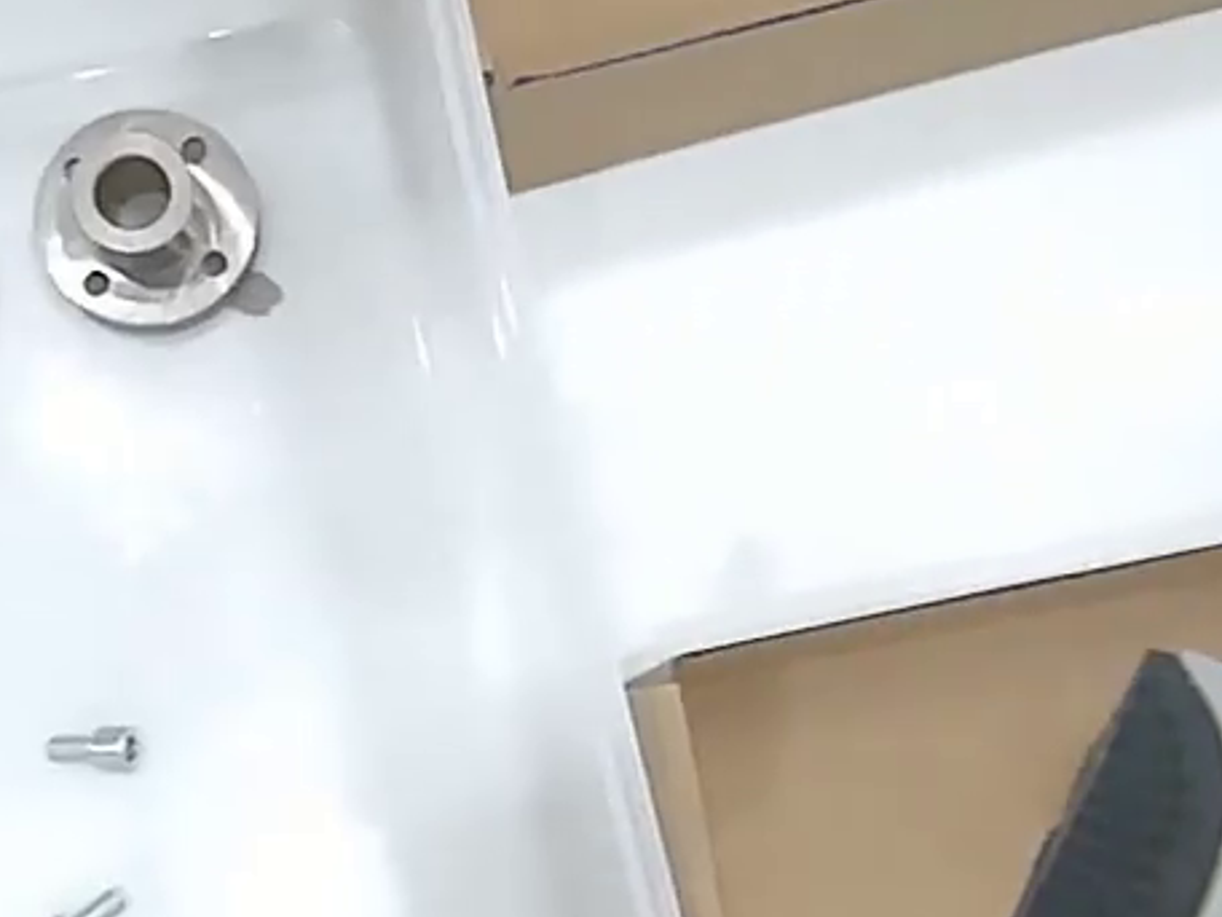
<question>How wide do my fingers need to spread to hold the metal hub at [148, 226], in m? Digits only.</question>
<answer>0.056</answer>
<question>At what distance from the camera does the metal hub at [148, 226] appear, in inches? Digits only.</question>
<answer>12.8</answer>
